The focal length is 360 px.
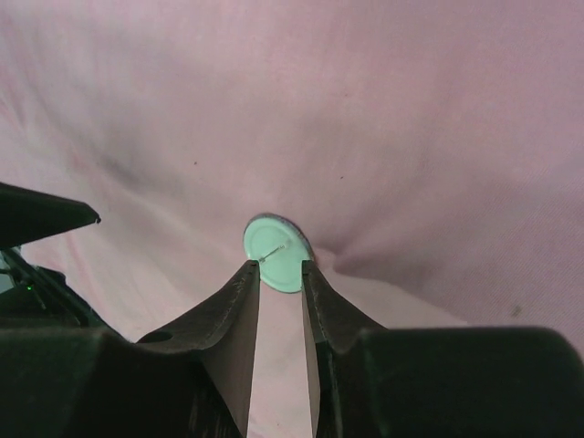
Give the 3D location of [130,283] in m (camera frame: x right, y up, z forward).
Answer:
(-0.136, -0.052, 0.296)

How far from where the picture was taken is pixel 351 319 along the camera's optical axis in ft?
0.273

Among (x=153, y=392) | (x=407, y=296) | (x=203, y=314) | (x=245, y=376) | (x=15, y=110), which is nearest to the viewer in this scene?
(x=153, y=392)

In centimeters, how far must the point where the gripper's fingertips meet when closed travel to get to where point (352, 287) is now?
3.5

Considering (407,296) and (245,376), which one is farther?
(407,296)

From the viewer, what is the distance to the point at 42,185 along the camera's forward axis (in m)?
0.318

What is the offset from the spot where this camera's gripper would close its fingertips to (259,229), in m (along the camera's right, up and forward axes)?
(-0.011, 0.015, 0.026)

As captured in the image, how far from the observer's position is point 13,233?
18.8 centimetres

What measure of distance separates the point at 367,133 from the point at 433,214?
3.7 centimetres

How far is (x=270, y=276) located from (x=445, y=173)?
0.102 metres

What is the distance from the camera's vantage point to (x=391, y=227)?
136 mm

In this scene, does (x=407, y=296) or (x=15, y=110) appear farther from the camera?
(x=15, y=110)

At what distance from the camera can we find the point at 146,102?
0.190 metres

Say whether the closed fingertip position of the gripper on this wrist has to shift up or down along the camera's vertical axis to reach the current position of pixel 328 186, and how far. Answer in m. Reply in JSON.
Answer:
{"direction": "up", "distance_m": 0.033}

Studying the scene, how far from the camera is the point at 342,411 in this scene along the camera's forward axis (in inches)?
2.07

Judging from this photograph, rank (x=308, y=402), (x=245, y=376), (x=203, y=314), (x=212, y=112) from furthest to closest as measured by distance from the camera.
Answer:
1. (x=308, y=402)
2. (x=212, y=112)
3. (x=245, y=376)
4. (x=203, y=314)

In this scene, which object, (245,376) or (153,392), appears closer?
(153,392)

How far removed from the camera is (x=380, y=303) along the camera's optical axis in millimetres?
154

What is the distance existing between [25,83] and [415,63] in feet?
0.917

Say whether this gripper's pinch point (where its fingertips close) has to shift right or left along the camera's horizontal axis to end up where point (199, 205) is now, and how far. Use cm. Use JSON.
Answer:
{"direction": "left", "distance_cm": 4.7}

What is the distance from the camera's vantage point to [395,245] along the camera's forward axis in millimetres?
138

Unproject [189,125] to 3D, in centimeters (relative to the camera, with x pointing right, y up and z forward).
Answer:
(-5.2, 4.7, 17.8)

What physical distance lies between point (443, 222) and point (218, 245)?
0.125 m

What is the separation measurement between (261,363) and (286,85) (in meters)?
0.172

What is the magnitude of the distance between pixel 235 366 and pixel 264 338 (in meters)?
0.130

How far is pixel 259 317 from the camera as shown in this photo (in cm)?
20.9

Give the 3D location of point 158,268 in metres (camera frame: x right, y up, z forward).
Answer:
(-0.098, -0.034, 0.257)
